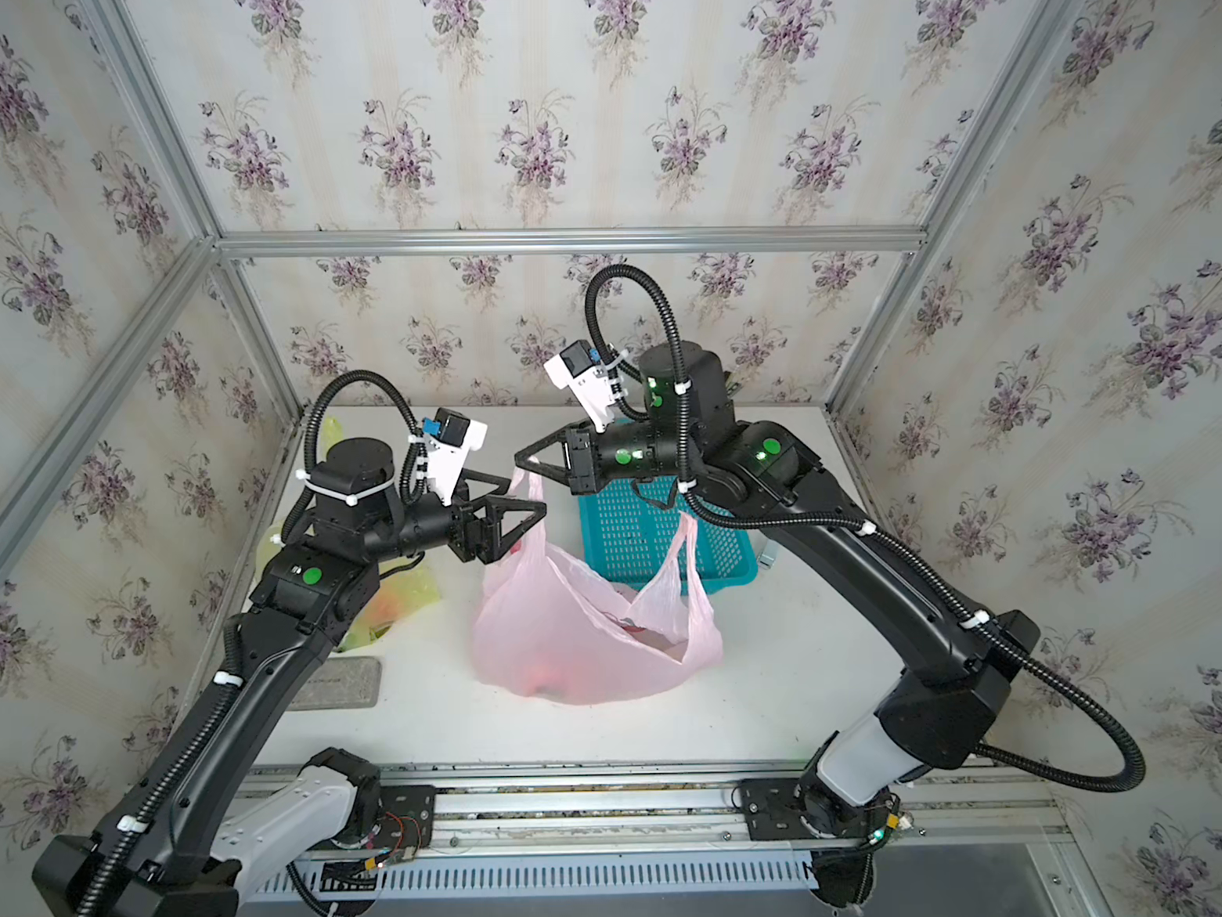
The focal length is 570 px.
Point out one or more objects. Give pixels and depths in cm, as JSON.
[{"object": "aluminium base rail", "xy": [487, 812], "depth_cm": 75.5}, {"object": "grey eraser block", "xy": [350, 682], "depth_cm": 82.0}]
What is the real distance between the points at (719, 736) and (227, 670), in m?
0.666
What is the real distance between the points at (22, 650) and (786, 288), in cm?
122.7
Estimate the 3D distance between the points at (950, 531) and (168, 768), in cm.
108.5
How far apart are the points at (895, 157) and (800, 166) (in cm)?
14.0
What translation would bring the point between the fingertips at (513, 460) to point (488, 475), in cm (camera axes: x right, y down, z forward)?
-3.0, 1.8, 3.7
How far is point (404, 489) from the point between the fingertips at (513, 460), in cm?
12.7
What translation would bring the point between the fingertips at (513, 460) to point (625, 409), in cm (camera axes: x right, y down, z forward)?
11.5, -5.0, -4.4
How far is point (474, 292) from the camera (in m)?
1.068
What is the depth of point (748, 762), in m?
0.813
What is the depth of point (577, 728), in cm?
81.5
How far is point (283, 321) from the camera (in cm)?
109.1
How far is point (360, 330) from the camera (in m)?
1.103
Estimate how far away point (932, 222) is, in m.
0.942
